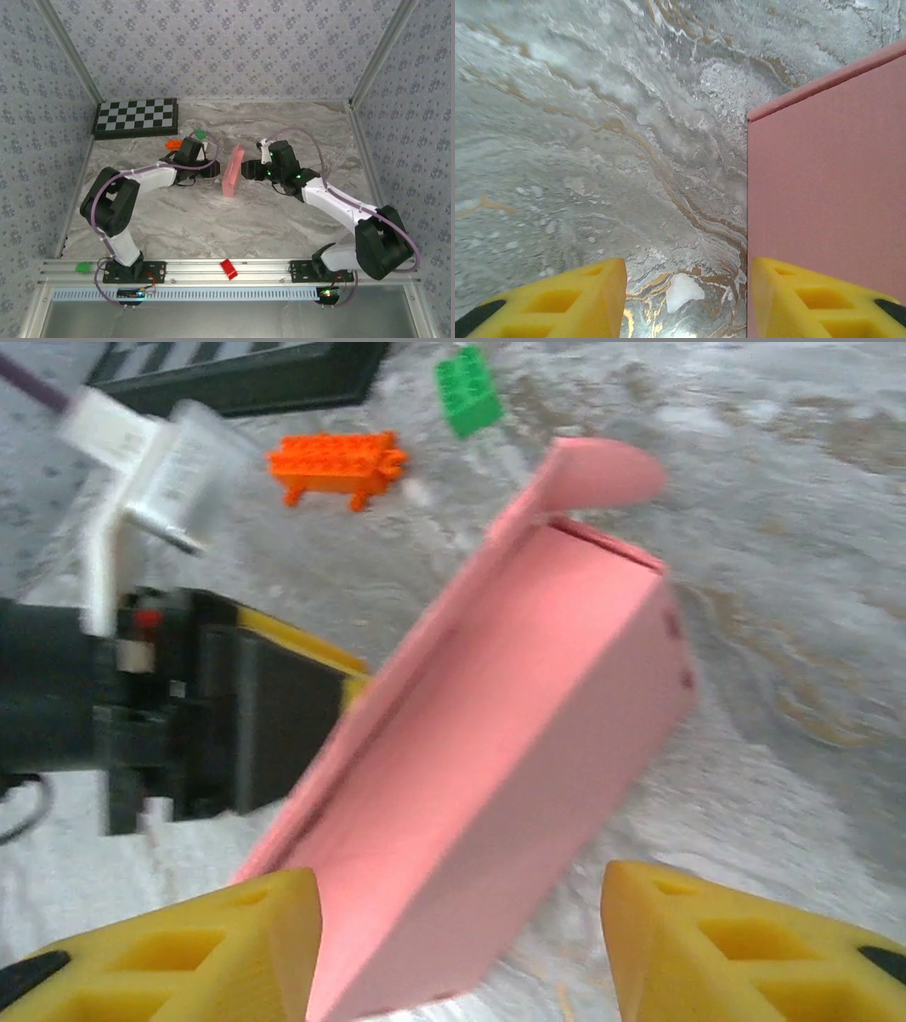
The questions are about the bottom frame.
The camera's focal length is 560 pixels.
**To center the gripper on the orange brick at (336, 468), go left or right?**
left

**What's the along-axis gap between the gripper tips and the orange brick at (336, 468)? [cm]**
30.8

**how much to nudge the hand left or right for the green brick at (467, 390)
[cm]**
0.8 right

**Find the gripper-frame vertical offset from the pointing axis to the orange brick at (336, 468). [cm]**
4.5 up

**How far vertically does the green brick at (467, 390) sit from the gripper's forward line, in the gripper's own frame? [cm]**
8.9 up

